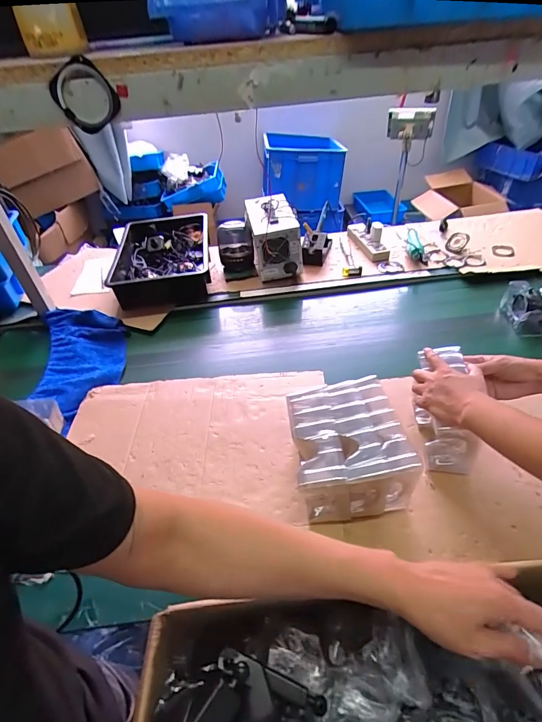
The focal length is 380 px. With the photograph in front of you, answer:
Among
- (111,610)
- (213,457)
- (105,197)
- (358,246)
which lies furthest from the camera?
(105,197)

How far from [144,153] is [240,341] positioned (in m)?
1.388

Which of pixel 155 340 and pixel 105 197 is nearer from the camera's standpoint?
pixel 155 340

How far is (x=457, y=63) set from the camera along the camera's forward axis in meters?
0.378

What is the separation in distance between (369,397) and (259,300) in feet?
1.673

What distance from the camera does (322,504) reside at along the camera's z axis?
0.582 meters

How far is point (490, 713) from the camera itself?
39.8 centimetres

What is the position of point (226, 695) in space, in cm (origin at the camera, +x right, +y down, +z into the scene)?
(-4.2, 31.7, 35.9)

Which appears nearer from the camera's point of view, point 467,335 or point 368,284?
point 467,335

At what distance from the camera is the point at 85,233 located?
6.210 feet

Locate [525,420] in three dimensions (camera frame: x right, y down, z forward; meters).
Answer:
(0.289, 0.067, 0.431)

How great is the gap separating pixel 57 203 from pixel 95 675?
1829 mm

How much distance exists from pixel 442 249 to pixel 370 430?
0.719 m

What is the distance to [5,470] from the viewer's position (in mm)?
214

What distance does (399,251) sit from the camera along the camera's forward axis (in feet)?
3.468

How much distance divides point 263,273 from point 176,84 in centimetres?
67.0

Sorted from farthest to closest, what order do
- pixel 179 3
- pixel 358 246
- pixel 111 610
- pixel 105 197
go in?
pixel 105 197 → pixel 358 246 → pixel 111 610 → pixel 179 3

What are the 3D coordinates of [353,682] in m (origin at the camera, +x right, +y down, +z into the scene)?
(0.088, 0.340, 0.401)

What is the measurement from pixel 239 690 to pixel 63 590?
1.101 feet

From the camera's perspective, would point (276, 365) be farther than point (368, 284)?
No

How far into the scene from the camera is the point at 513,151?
1745mm

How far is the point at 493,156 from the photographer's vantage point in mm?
1801

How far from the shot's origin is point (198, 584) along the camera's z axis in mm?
332
